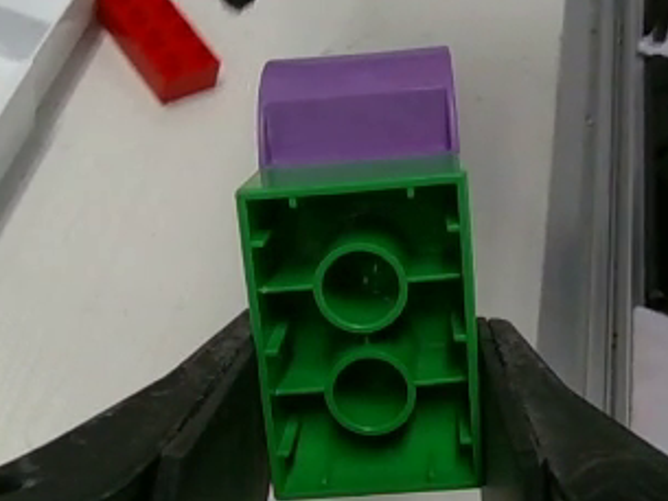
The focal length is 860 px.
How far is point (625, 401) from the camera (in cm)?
40.5
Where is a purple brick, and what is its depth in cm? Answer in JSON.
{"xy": [344, 108], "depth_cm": 13.6}
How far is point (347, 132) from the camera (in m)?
0.137
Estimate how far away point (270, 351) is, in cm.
12.6
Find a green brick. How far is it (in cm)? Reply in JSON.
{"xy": [360, 250], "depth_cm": 12.3}
